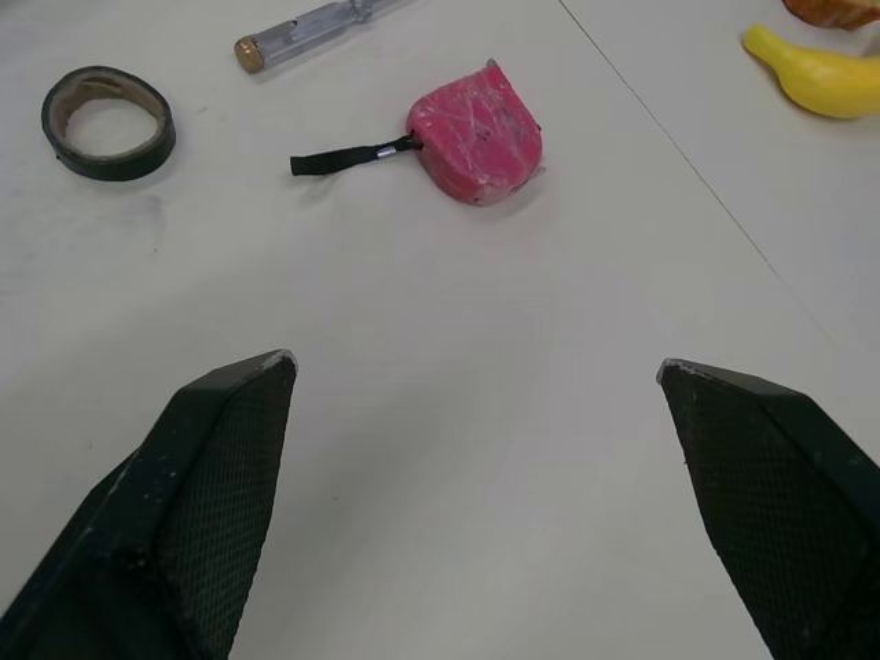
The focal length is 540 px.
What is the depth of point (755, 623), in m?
0.075
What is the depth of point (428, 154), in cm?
24.3
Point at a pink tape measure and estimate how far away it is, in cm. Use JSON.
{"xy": [475, 136], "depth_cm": 24.6}
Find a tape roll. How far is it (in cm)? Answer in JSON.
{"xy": [90, 83], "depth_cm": 20.2}
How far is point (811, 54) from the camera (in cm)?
33.1
